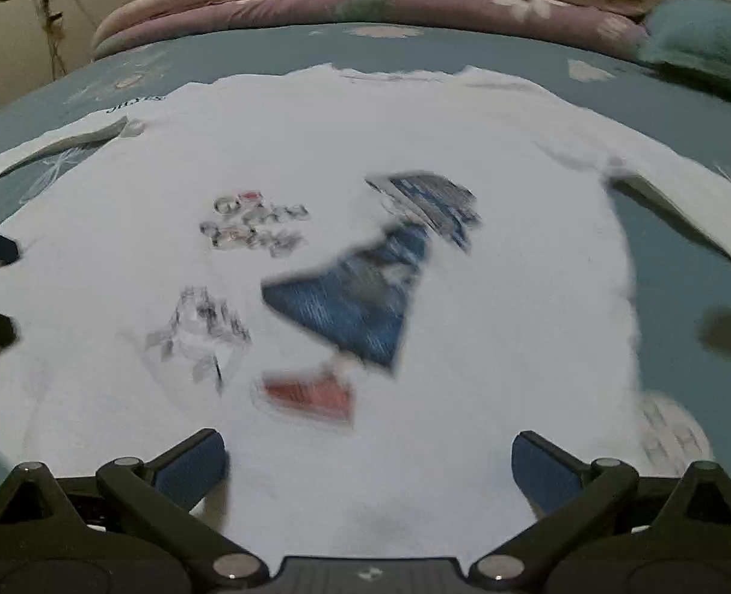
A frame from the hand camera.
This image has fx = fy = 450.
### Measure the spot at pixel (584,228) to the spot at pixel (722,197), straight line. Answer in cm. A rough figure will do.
Roughly 17 centimeters.

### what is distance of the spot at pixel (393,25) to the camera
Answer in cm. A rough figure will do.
I'd estimate 83 centimeters.

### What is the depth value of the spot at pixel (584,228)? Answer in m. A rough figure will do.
I'd estimate 0.23 meters.

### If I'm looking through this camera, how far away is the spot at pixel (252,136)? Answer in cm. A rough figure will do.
Looks like 36 centimeters.

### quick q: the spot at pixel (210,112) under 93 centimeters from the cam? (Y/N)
Y

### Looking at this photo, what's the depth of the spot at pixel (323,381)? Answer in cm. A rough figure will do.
The spot at pixel (323,381) sits about 17 centimeters away.

